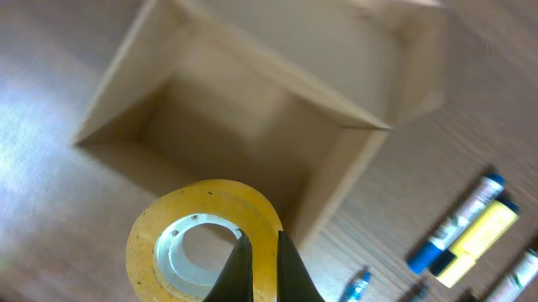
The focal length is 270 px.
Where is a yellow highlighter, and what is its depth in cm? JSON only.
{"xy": [499, 216], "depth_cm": 29.4}
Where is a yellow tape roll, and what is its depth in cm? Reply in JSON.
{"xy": [223, 202], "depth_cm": 9.1}
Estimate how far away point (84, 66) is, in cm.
29.2
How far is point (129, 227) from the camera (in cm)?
31.5
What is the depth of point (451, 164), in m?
0.303
